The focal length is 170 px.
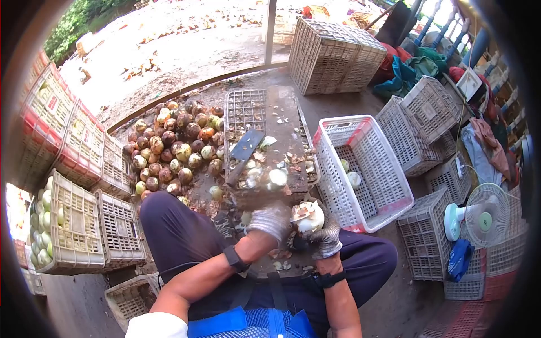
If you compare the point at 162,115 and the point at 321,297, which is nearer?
the point at 321,297

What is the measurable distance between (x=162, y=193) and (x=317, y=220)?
355mm

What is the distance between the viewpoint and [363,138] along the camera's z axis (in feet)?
2.812

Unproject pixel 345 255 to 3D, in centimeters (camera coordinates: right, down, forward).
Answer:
(21.4, 21.6, 42.2)

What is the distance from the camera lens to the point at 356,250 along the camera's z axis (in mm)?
412

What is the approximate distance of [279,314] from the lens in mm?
252

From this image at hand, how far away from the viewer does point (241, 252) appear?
13.41 inches

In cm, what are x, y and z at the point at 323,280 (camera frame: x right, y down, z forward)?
(12.7, 24.1, 34.4)

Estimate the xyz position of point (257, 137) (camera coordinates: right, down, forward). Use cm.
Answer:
(-4.6, -15.8, 65.3)

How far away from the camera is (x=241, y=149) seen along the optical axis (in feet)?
2.044

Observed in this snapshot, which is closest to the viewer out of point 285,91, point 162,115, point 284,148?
point 284,148

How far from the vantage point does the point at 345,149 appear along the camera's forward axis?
990mm

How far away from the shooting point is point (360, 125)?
81.7cm

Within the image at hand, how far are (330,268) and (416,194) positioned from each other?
7.528 ft

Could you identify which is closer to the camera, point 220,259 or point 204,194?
point 220,259

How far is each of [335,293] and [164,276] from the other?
0.421 meters

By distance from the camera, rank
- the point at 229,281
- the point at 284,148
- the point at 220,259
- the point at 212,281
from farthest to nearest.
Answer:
the point at 284,148
the point at 229,281
the point at 220,259
the point at 212,281

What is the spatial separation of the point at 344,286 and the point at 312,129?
918 millimetres

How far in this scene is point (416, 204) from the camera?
0.878 metres

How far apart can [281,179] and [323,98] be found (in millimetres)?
904

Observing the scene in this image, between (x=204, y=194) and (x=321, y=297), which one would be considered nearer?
(x=321, y=297)

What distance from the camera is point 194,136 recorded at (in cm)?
89.1

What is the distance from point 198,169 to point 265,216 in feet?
2.058
